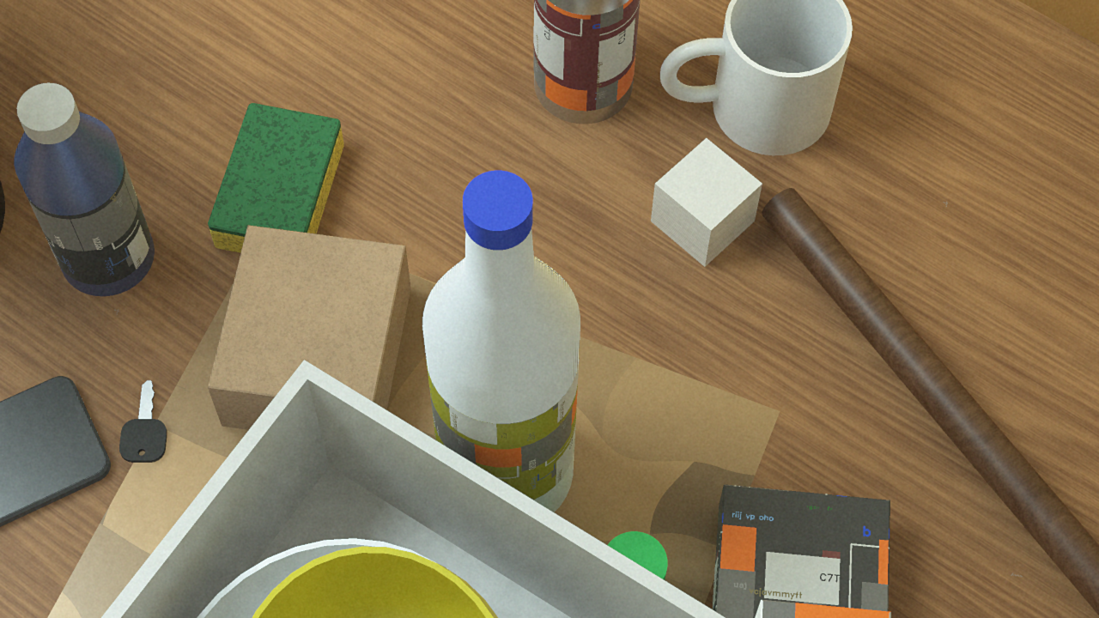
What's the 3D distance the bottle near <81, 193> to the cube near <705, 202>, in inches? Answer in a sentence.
Taking depth into account, the bottle near <81, 193> and the cube near <705, 202> are 13.9in apart.

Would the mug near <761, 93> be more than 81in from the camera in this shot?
No

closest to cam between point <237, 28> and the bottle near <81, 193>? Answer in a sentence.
Point <237, 28> and the bottle near <81, 193> differ in depth, and the closer of them is the bottle near <81, 193>.

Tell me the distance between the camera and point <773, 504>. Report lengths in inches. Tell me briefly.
The estimated depth of point <773, 504> from the camera is 40.8in.

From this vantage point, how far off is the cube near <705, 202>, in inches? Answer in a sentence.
Looking through the camera, the cube near <705, 202> is about 43.6in away.

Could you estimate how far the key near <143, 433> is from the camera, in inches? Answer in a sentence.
The distance between the lens and the key near <143, 433> is 42.7in.

